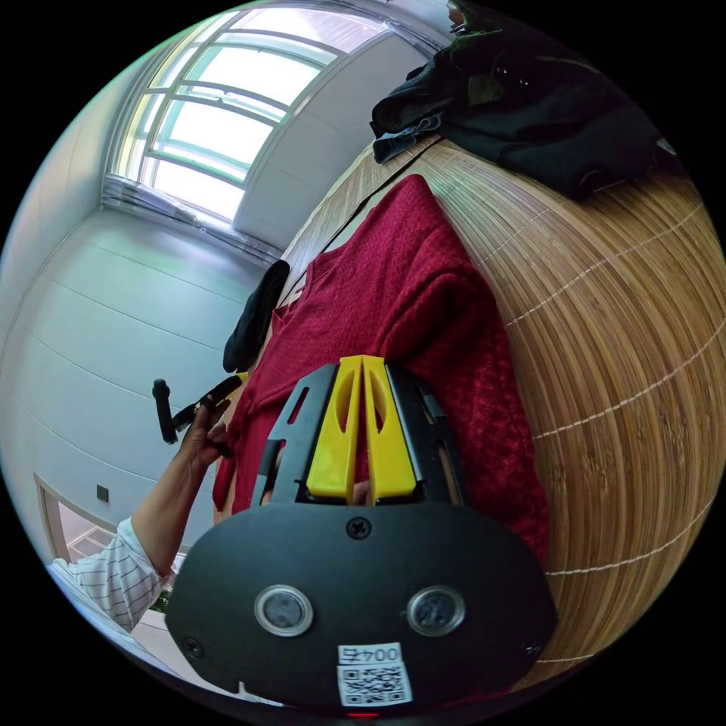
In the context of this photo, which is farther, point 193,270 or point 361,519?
point 193,270

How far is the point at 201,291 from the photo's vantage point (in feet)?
5.478

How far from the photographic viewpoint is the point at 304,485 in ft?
0.203

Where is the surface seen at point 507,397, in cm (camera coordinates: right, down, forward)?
(7.6, 1.5, 9.6)

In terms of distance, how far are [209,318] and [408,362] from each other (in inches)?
87.13

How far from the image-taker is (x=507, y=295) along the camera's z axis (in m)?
0.115

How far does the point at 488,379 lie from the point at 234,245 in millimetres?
2724

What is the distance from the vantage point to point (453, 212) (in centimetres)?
17.1

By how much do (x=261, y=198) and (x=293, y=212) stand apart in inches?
14.81

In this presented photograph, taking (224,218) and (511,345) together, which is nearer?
(511,345)

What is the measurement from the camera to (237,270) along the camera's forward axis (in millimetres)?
1993

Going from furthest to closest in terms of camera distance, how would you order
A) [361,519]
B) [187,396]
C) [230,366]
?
[187,396], [230,366], [361,519]

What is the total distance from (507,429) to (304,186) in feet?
7.487

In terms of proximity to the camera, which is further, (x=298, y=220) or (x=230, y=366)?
(x=298, y=220)

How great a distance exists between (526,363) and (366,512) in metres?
0.111

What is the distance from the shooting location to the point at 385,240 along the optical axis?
200 mm

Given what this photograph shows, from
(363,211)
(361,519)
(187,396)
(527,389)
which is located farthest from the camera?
(187,396)

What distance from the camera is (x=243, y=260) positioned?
205.2 cm

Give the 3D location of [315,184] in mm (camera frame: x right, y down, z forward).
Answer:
(-444, -1674, 1445)

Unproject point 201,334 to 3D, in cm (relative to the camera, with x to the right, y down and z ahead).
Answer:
(-150.1, -31.6, 158.2)

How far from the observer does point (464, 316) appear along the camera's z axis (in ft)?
0.368

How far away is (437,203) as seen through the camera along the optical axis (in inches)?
6.55

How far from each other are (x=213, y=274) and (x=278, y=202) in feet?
3.347
